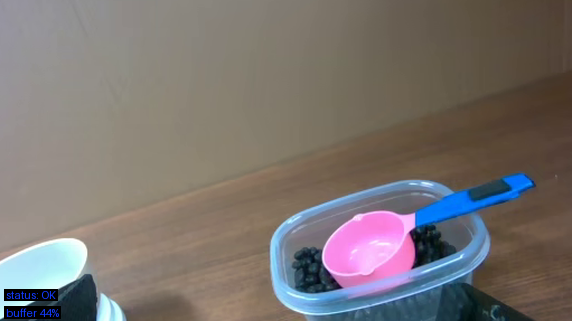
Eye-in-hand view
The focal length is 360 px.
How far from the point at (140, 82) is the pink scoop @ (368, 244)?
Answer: 17.3 inches.
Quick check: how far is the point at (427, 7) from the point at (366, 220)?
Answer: 15.7 inches.
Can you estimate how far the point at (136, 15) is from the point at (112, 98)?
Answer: 5.4 inches.
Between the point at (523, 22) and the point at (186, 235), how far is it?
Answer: 24.1 inches.
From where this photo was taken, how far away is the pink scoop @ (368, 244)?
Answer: 12.3 inches.
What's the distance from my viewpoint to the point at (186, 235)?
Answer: 20.1 inches.
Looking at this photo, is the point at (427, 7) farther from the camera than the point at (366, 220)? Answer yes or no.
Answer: Yes.
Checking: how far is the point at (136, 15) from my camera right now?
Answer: 20.7 inches.
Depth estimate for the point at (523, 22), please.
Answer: 22.9 inches.
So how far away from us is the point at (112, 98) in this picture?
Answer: 22.5 inches.
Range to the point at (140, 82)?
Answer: 22.2 inches.
